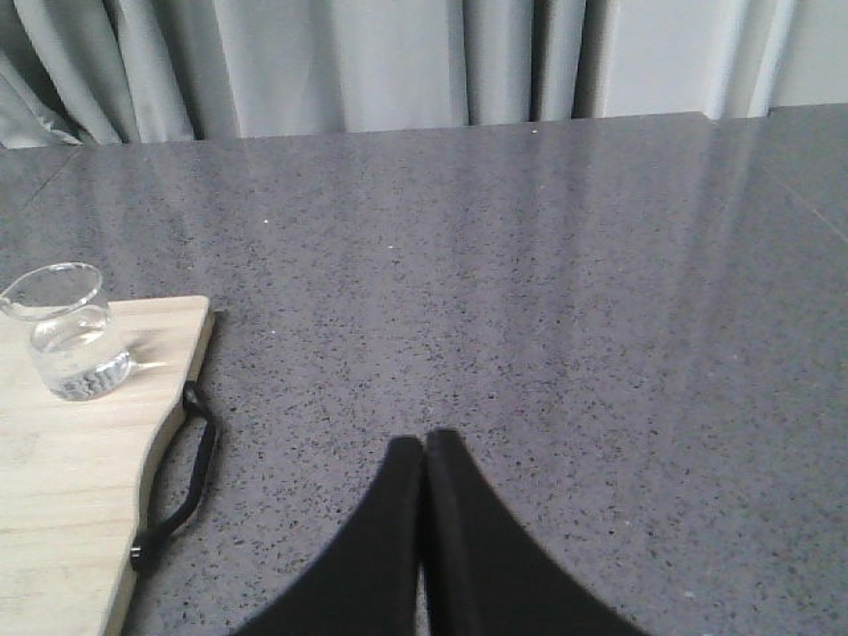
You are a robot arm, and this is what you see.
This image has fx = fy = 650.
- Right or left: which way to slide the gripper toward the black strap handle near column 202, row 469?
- left
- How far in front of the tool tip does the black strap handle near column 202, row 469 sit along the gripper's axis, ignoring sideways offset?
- 17.9 centimeters
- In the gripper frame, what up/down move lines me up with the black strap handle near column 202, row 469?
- down 12.1 centimeters
